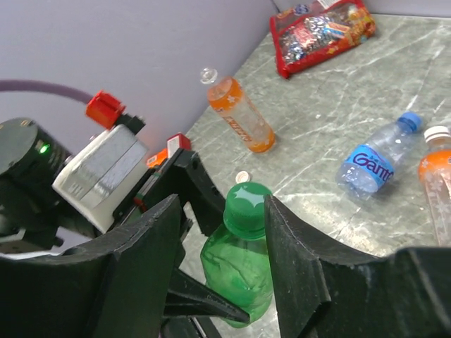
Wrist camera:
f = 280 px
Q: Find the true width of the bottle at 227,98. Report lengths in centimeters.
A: 5.8
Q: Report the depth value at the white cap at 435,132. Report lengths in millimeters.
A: 388
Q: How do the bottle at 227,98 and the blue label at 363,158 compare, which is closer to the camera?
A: blue label
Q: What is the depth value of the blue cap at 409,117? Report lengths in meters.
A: 0.431
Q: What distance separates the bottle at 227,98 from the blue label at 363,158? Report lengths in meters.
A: 0.236
